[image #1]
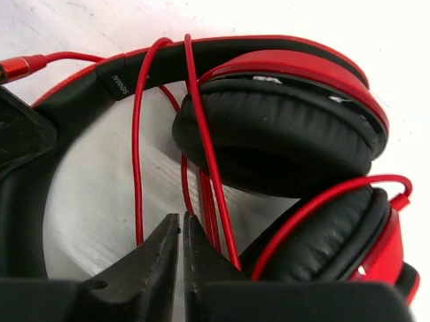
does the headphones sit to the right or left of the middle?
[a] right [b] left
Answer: a
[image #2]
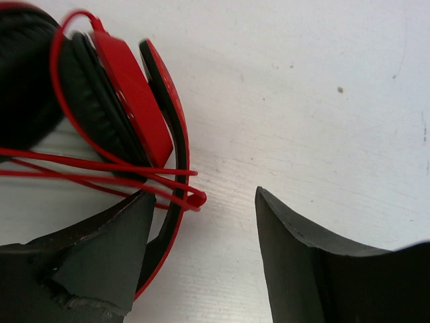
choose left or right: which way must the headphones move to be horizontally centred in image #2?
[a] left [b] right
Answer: b
